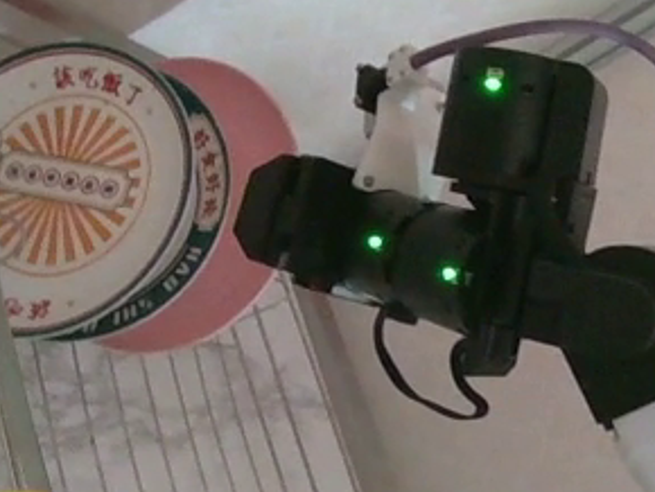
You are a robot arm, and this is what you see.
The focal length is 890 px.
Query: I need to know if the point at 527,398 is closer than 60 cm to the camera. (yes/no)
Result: No.
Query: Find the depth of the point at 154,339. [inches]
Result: 21.3 in.
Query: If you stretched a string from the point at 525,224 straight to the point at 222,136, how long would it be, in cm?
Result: 22.5 cm.
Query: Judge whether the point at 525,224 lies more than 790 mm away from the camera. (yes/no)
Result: No.
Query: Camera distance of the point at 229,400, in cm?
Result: 73.0 cm.
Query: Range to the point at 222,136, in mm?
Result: 533 mm.
